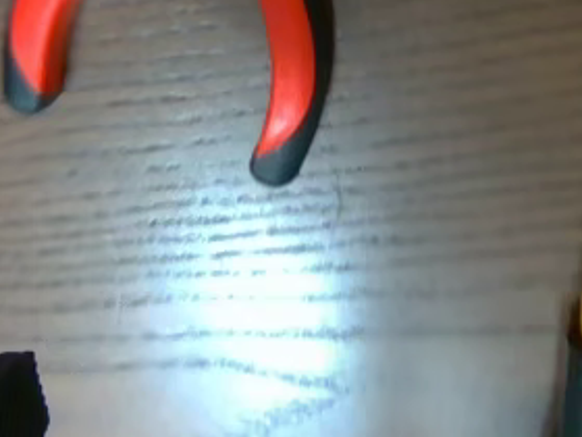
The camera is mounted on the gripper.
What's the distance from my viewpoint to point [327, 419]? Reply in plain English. Somewhere near 19.6 centimeters.
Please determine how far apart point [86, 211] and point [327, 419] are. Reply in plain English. Approximately 8.8 centimeters.
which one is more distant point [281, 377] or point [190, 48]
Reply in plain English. Point [281, 377], I'd say.
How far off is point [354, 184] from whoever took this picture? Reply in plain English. Close to 16.6 centimeters.
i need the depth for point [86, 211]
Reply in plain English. Roughly 18.0 centimeters from the viewpoint.
